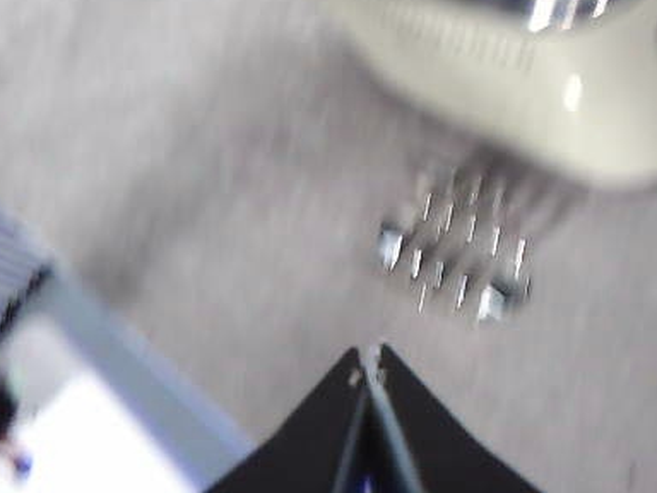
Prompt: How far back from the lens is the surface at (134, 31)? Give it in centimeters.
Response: 72.9 centimeters

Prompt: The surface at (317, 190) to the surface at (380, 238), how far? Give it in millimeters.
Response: 69 millimeters

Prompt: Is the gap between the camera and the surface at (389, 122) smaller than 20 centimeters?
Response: Nope

